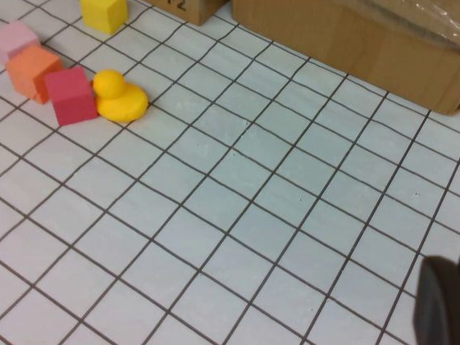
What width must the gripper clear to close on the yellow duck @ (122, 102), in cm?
roughly 5.1 cm
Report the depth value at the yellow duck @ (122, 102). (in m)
roughly 0.462 m
